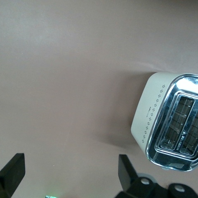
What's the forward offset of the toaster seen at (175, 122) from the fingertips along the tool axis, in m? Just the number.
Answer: 0.253
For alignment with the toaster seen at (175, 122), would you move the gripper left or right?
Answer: right
